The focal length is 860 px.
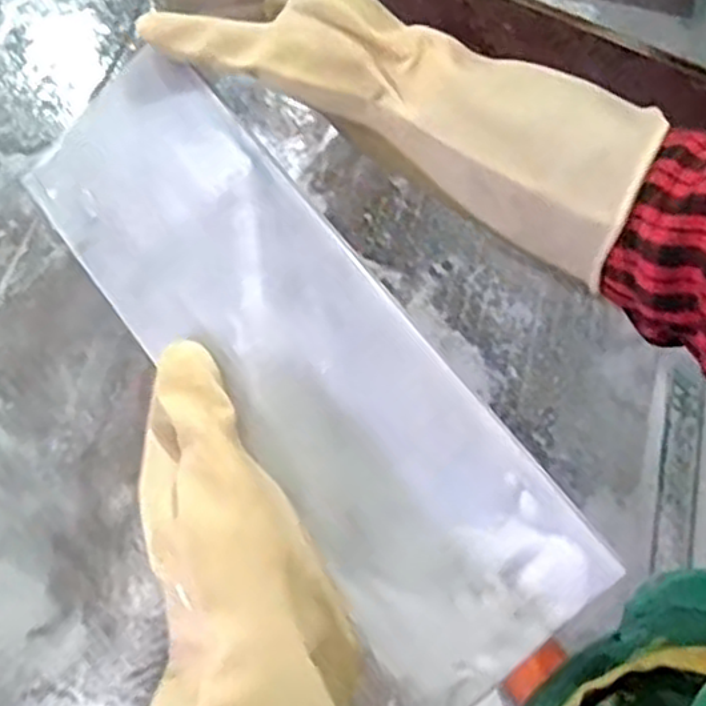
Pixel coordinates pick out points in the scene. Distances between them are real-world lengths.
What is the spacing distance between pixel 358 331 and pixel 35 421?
1.066 metres

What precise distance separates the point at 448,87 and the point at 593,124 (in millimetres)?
62

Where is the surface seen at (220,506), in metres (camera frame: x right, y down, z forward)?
(-0.048, 0.055, 0.346)

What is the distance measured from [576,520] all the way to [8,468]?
1.117m

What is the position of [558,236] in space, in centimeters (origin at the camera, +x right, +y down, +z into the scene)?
(8.5, -4.8, 34.2)

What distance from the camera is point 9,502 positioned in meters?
1.283

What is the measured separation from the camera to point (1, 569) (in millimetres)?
1260

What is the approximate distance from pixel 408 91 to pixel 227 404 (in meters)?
0.151

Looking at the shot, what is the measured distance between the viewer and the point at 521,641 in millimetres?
339

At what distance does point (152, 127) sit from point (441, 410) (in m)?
0.183

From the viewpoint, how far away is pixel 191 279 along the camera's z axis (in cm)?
38.4

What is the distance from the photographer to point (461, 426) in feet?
1.118

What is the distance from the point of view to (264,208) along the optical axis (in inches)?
14.35

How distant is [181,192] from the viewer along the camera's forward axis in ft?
1.253

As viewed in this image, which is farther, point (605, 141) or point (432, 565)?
point (432, 565)

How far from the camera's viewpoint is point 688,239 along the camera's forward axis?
0.299 metres

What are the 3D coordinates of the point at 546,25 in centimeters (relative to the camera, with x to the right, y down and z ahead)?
(25.9, -43.5, 106.7)

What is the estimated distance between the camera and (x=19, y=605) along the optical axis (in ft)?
4.084

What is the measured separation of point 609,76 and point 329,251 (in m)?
0.868

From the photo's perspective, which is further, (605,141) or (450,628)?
(450,628)
